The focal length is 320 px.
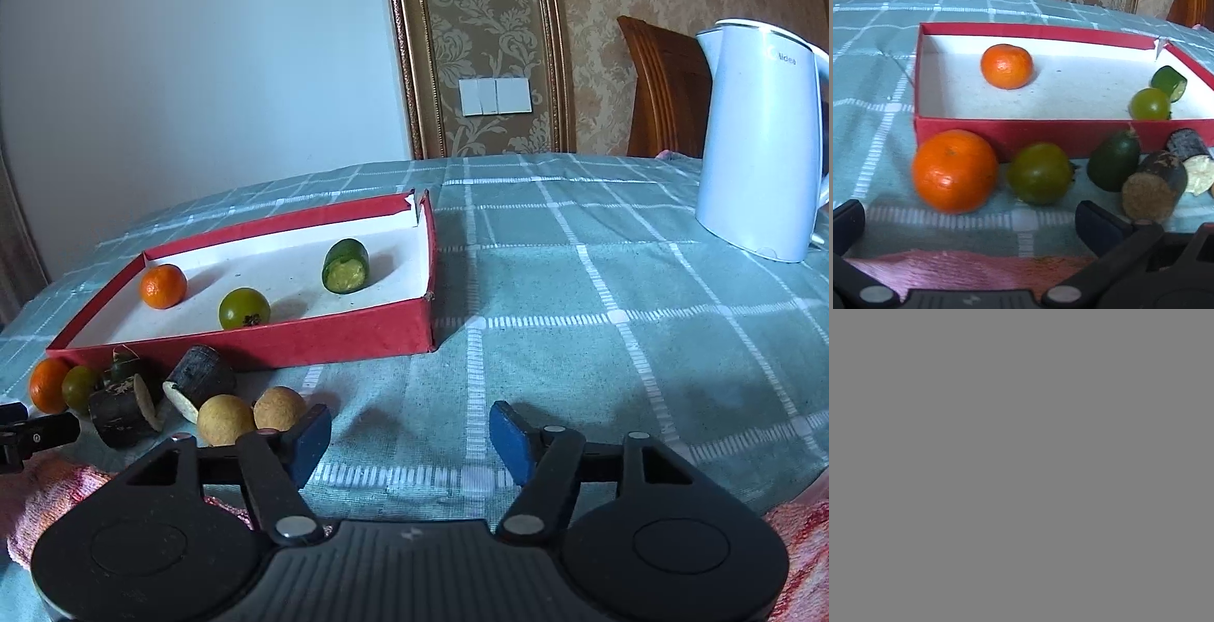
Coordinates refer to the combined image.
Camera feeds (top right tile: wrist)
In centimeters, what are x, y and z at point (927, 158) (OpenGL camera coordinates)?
(-4.5, -0.2, -14.8)

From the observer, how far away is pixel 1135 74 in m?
0.357

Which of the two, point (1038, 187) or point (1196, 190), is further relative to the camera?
point (1196, 190)

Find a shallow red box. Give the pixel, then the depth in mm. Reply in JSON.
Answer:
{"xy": [1066, 131], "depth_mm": 193}

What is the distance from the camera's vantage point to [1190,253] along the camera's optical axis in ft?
0.261

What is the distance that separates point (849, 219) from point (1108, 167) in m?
0.144

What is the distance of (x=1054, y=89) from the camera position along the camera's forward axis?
11.40 inches

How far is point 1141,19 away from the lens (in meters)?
0.640

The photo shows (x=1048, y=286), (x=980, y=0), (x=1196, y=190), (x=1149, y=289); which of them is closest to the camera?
(x=1149, y=289)

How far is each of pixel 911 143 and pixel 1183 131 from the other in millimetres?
191

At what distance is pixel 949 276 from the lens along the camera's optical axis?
119mm

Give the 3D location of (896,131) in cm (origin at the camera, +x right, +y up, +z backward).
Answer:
(-8.8, 1.6, -21.0)

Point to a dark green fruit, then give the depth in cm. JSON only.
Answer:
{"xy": [1115, 160], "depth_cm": 18.6}

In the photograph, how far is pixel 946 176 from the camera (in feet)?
0.473

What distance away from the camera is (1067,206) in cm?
18.0

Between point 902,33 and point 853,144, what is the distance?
233mm

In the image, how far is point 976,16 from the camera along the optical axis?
1.523ft

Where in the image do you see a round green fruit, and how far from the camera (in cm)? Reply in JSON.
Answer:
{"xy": [1150, 104], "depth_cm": 24.8}

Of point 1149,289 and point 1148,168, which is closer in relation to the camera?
point 1149,289

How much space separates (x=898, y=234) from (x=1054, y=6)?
0.570m
